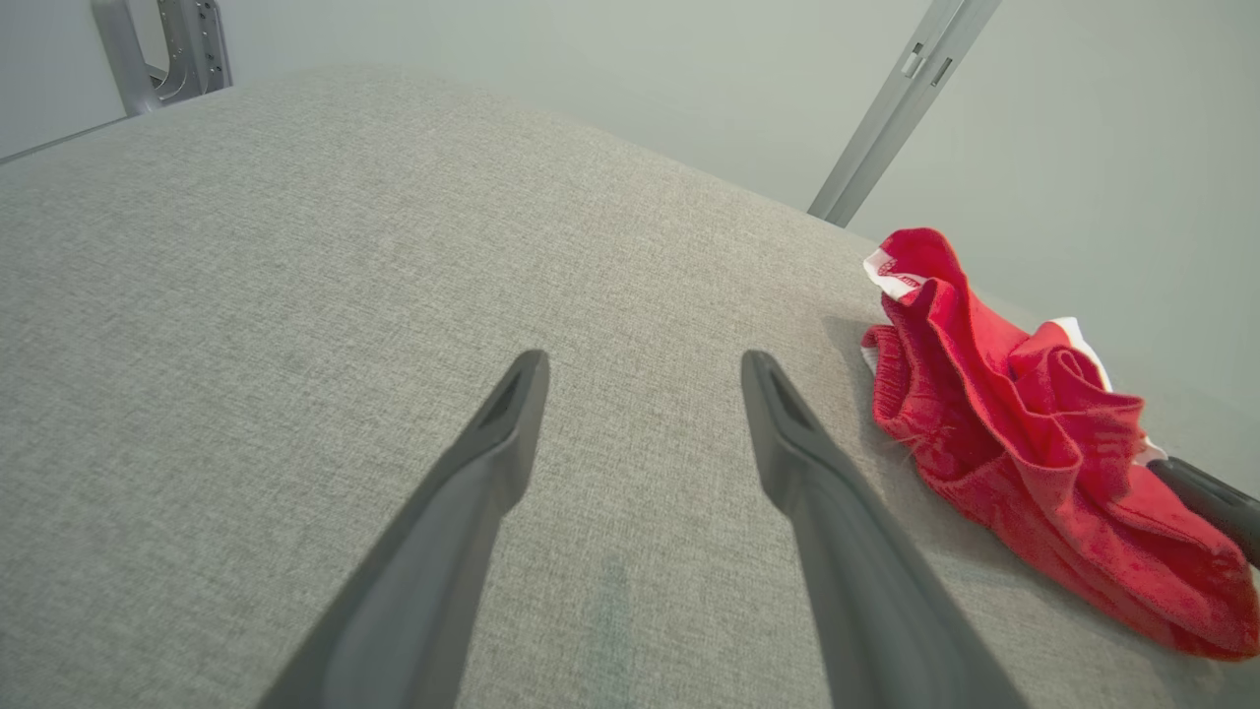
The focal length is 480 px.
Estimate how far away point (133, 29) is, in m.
0.58
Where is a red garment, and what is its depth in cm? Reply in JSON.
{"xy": [1008, 419], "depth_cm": 16.8}
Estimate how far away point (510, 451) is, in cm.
8.0
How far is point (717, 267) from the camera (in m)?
0.28
